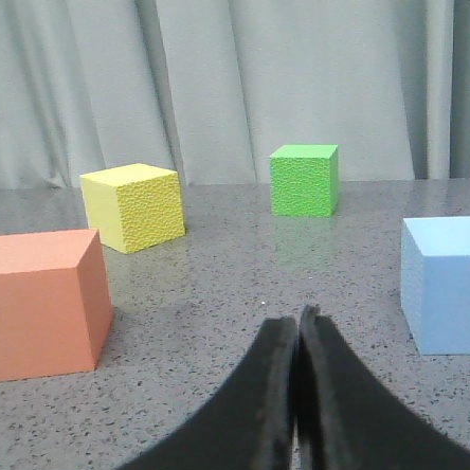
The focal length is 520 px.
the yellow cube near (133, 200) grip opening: 8.5 cm
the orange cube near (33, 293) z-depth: 26.5 cm
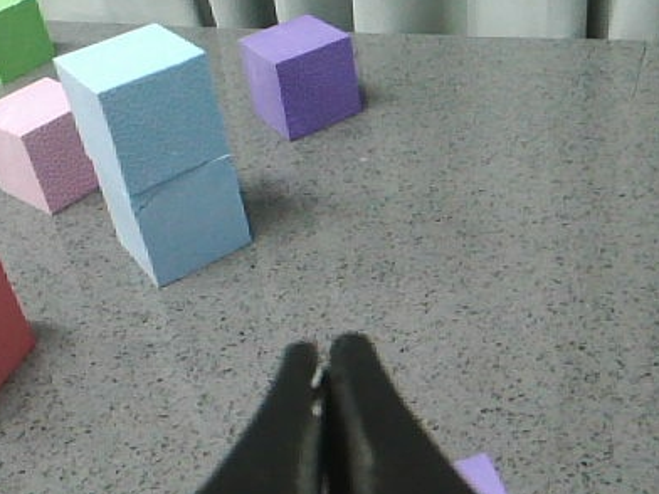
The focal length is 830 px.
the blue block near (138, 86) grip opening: 7.7 cm
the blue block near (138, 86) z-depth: 40.1 cm
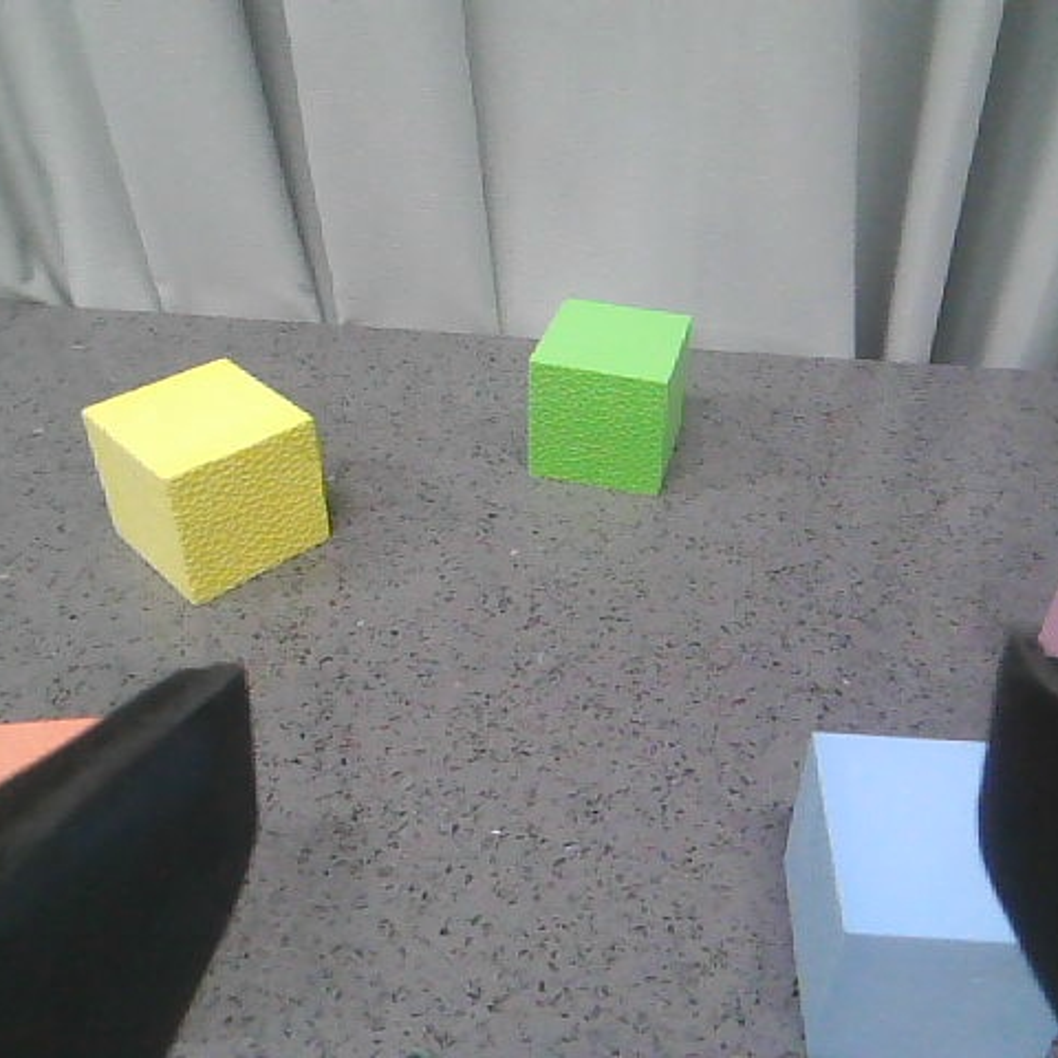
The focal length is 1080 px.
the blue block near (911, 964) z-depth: 26.0 cm
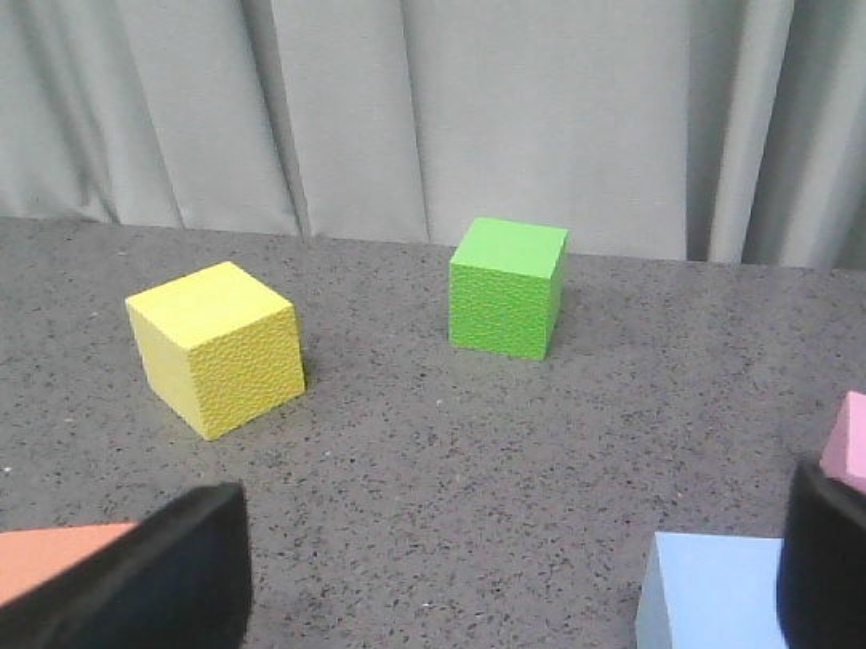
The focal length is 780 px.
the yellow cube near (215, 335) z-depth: 38.7 cm
